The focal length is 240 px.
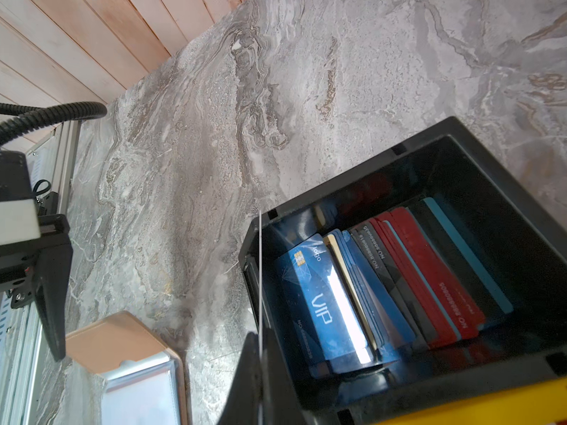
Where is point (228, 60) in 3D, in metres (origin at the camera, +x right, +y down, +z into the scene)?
(-0.092, -0.235, 0.379)

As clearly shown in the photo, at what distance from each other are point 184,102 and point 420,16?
0.34 metres

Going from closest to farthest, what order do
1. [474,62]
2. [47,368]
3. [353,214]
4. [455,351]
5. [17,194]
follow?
[17,194]
[455,351]
[353,214]
[474,62]
[47,368]

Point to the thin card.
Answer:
(260,265)

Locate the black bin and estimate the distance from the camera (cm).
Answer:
[486, 378], 11.2 cm

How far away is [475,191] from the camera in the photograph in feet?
0.50

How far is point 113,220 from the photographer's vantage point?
0.35m

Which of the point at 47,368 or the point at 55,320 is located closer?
the point at 55,320

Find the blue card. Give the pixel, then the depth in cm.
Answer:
(319, 305), 19.7 cm

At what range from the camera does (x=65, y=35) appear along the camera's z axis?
416 millimetres

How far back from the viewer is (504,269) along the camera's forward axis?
6.49 inches

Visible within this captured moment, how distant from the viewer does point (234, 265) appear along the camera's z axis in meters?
0.26

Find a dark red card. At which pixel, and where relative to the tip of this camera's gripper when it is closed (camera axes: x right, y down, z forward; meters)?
(447, 294), offset (0.121, 0.003, 0.080)

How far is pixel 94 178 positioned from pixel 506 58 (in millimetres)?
581

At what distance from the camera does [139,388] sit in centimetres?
22.9

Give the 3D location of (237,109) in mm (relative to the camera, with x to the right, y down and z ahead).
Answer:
(-67, -138, 333)

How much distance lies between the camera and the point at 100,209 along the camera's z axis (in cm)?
36.7

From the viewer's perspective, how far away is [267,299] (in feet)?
0.61

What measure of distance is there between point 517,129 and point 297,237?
197 millimetres

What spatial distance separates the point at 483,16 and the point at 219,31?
37.6 centimetres

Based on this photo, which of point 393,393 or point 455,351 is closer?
point 393,393
